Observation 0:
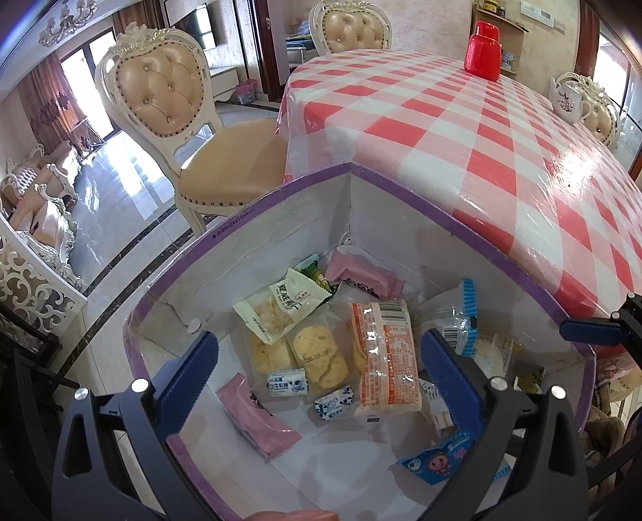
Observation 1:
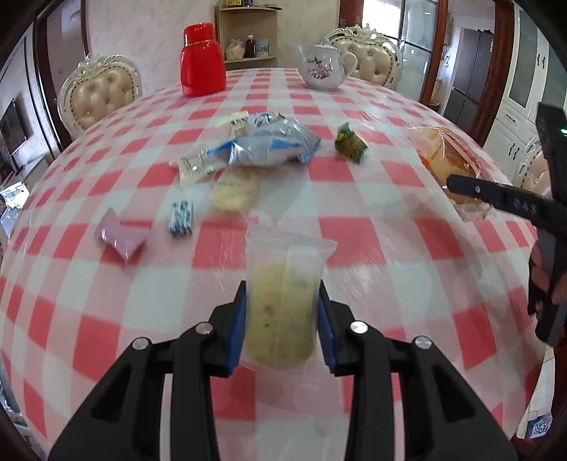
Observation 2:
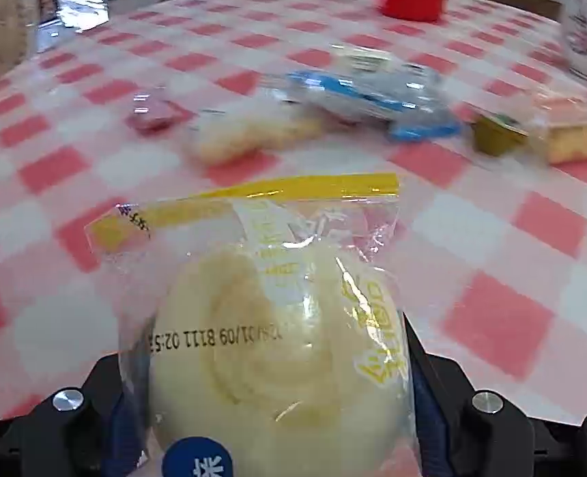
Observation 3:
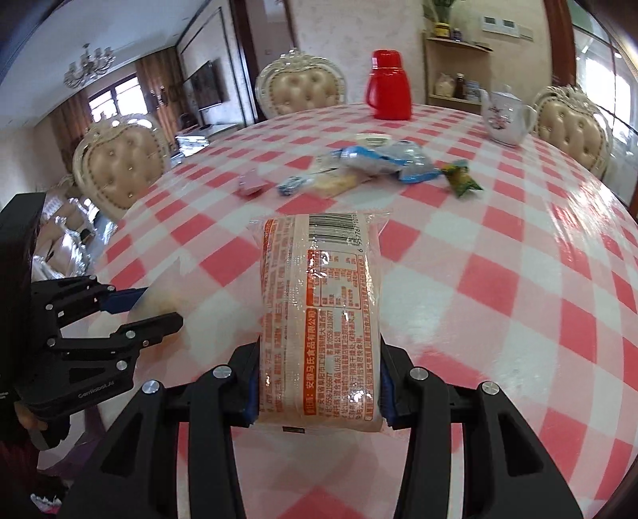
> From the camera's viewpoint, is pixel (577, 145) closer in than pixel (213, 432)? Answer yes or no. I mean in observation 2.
no
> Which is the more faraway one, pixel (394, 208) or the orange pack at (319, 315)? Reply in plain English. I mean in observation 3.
Pixel (394, 208) is deeper.
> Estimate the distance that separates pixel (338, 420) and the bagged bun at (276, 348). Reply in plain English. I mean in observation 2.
Roughly 20 millimeters.
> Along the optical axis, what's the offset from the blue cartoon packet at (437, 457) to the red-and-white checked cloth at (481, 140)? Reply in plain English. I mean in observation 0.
Depth difference is 95 millimeters.
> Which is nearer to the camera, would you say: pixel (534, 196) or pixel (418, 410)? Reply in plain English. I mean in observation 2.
Pixel (418, 410), I think.
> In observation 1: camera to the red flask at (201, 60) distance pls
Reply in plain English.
It's about 424 millimeters away.
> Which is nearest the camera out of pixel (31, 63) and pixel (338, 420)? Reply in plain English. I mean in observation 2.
Pretty sure it's pixel (338, 420).
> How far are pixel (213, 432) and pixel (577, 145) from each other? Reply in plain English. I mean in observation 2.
Somewhere around 383 millimeters.
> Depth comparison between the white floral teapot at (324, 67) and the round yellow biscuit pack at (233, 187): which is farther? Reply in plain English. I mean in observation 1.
My answer is the white floral teapot.
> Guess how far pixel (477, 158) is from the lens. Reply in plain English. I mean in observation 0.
204 millimeters.
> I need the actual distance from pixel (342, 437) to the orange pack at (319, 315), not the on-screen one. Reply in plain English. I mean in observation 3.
Just about 83 millimeters.
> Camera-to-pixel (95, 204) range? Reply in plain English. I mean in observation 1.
Roughly 217 millimeters from the viewpoint.
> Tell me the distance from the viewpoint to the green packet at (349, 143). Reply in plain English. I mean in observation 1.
That's 266 millimeters.
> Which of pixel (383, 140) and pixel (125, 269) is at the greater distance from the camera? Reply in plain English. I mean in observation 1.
Pixel (383, 140) is farther.
